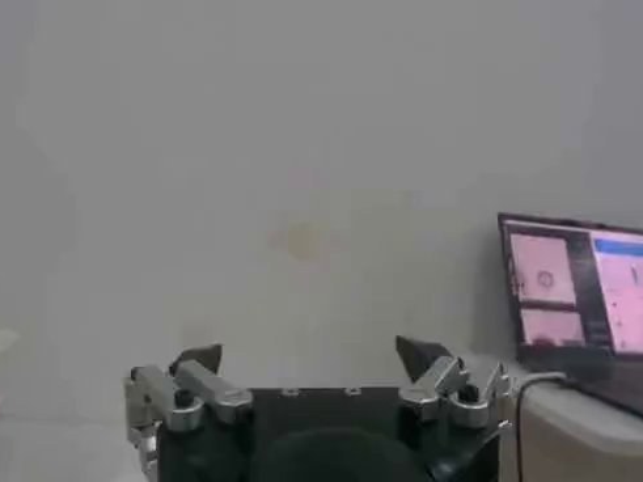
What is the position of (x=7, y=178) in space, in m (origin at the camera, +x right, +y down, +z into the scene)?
(-0.504, -0.100, 0.645)

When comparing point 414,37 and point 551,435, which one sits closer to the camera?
point 551,435

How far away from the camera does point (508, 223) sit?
2.493 feet

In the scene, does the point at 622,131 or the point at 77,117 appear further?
the point at 622,131

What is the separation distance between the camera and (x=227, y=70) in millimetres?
708

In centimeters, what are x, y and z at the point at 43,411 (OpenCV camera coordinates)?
(-44.4, 27.3, 64.3)

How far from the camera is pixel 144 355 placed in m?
0.677

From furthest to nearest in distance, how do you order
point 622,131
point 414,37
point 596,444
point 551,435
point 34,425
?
point 622,131, point 414,37, point 34,425, point 551,435, point 596,444

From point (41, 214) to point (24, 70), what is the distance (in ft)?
0.765

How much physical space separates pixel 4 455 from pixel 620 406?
2.518ft

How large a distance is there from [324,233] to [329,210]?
4.1 cm

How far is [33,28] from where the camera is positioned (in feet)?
2.142

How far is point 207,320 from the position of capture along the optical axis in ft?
2.287

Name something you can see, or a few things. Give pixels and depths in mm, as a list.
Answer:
- laptop (600, 291): 759 mm

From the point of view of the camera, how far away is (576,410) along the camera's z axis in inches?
19.40

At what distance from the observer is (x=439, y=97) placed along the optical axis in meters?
0.781

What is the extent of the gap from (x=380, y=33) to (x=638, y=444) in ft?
2.234

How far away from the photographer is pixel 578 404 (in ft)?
1.684
